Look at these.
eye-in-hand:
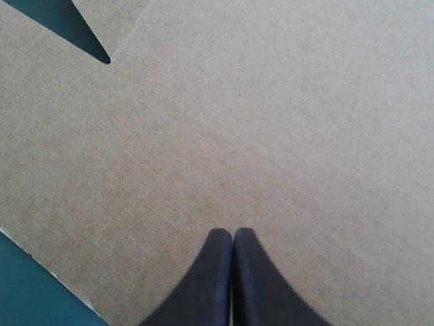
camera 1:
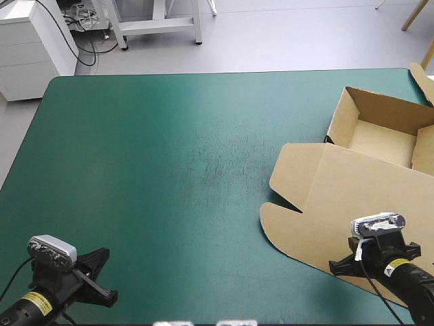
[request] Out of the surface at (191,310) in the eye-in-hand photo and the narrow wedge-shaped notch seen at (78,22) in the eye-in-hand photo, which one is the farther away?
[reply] the narrow wedge-shaped notch seen at (78,22) in the eye-in-hand photo
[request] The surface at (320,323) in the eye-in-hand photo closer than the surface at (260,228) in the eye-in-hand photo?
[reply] yes
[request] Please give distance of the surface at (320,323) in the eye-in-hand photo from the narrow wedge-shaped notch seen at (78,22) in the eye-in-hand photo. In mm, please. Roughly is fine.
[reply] 226 mm
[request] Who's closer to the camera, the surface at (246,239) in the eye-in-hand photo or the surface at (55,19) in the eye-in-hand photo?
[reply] the surface at (246,239) in the eye-in-hand photo
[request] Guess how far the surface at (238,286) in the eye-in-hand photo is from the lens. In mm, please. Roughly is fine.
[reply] 95 mm
